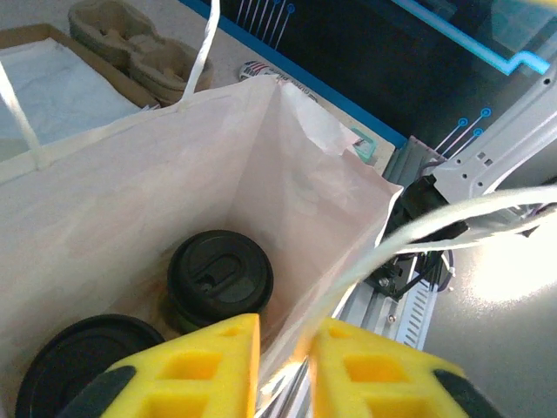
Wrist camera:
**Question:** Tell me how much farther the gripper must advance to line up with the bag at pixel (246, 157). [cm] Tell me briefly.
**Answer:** 19.5 cm.

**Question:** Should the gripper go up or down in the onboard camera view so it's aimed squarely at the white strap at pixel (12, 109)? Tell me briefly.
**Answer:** Up, in its own frame.

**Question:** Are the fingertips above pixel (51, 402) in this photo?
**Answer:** Yes.

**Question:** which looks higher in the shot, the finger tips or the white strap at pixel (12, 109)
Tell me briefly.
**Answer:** In the shot, the white strap at pixel (12, 109) appears higher than the finger tips.

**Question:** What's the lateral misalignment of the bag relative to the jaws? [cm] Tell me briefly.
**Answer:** Maybe 3.0 cm left.

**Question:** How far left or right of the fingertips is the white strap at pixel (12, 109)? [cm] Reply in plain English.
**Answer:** 9.6 cm left to line up with the white strap at pixel (12, 109).

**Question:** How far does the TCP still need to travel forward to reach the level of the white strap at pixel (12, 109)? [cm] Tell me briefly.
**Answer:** 5.2 cm ahead.

